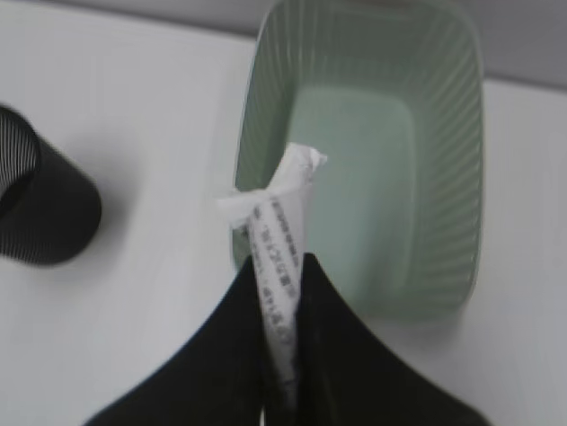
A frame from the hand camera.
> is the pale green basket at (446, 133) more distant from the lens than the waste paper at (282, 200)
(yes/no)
yes
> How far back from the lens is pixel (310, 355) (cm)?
about 8.0 centimeters
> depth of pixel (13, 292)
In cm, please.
about 32.8 centimeters
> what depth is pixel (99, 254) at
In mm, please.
about 336 millimeters
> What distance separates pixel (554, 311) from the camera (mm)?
about 334 millimeters
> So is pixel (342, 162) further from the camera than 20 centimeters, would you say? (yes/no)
yes
